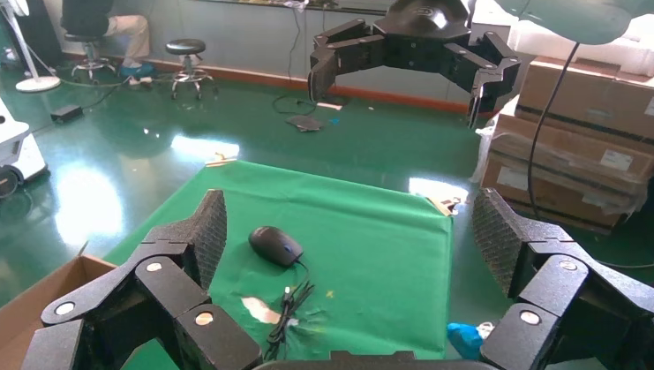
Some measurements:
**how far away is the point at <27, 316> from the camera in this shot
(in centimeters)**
about 56.8 cm

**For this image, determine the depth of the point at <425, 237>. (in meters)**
about 0.738 m

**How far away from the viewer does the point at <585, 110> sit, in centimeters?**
about 158.3 cm

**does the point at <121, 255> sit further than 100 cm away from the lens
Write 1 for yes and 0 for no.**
0

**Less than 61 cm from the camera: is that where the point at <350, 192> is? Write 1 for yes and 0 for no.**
0

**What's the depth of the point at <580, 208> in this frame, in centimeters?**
about 174.9 cm

